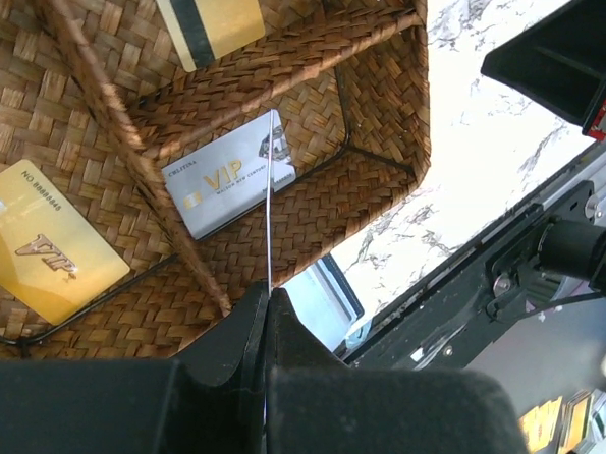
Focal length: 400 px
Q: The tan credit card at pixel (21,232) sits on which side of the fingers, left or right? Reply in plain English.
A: With the gripper as reference, the tan credit card at pixel (21,232) sits to the left.
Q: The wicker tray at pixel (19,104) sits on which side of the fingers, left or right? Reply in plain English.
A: With the gripper as reference, the wicker tray at pixel (19,104) sits to the left.
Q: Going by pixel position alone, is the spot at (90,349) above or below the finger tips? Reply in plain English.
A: The spot at (90,349) appears below the finger tips in the 2D image.
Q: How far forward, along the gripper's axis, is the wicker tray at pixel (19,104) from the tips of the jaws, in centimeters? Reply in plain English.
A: Counting only the direction the gripper points, the wicker tray at pixel (19,104) is ahead of the jaw tips by 8.5 centimeters.
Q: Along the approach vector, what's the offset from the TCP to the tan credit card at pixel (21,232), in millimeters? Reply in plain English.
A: Ignoring sideways offset, the tan credit card at pixel (21,232) is ahead of the fingertips along the approach axis by 56 millimeters.
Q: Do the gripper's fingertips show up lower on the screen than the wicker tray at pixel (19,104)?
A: Yes.
